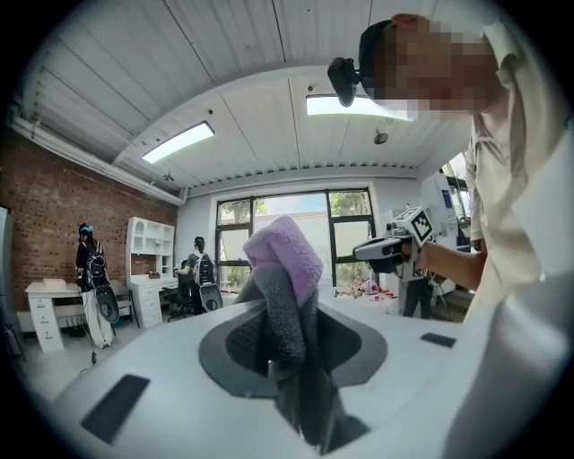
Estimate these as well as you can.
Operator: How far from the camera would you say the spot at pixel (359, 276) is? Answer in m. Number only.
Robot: 2.554
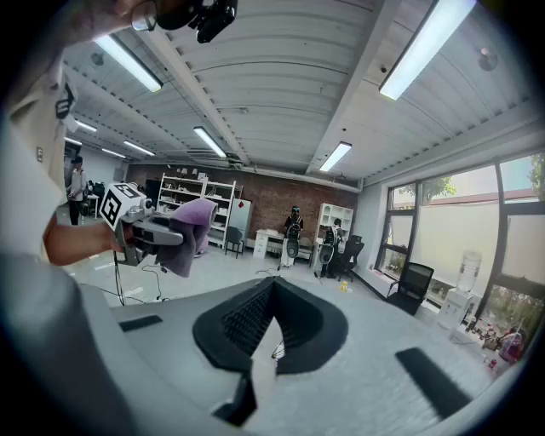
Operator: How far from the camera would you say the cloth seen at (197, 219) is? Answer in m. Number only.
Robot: 0.223
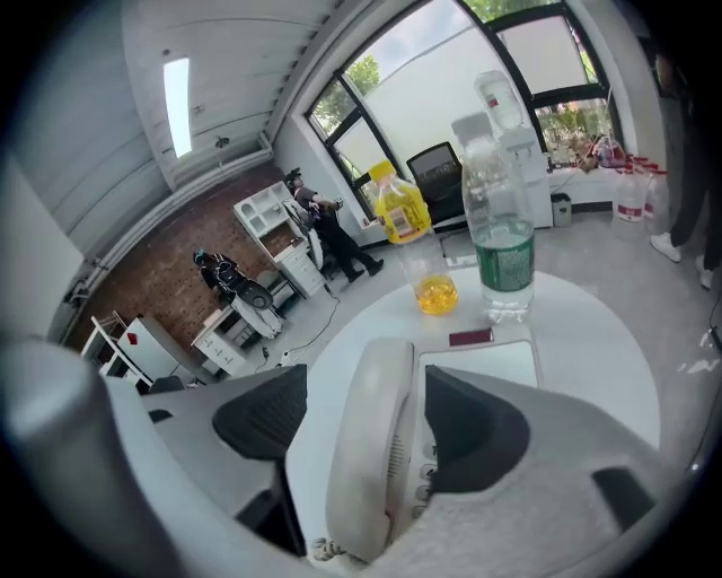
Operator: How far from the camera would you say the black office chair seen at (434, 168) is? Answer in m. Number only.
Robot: 1.426
